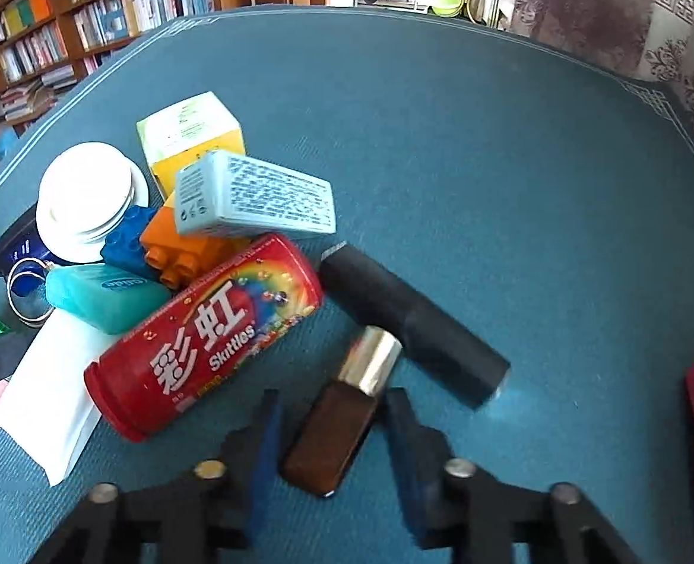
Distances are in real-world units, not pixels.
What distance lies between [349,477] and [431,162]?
16.2cm

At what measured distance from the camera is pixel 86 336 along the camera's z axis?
119 mm

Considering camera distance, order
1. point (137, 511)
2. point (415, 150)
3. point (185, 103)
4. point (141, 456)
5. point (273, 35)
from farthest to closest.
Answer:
point (273, 35) → point (415, 150) → point (185, 103) → point (141, 456) → point (137, 511)

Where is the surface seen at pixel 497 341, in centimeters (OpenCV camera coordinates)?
(5.9, 2.3, 13.4)

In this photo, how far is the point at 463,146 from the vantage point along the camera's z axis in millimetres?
203

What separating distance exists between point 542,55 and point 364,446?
451 millimetres

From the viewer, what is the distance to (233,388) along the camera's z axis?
12.4 cm

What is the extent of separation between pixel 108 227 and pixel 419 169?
160mm

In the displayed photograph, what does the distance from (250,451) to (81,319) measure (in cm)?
8.9

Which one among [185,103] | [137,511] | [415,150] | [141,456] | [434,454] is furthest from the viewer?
[415,150]

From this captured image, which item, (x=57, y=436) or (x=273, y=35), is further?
(x=273, y=35)

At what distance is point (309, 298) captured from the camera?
0.12 meters

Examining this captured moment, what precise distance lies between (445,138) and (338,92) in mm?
87

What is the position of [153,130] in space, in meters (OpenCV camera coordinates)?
(-0.090, -0.074, 0.145)

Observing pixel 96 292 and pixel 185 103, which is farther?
pixel 185 103

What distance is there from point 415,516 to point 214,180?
0.351ft

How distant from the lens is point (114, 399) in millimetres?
92

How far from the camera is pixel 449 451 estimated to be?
85 millimetres

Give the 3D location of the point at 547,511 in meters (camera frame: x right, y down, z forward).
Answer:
(0.047, 0.052, 0.062)

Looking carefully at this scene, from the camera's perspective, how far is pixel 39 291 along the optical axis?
5.67 inches

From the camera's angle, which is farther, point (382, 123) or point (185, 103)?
point (382, 123)

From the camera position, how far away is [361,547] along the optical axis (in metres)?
0.09

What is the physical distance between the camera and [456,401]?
12.0 cm
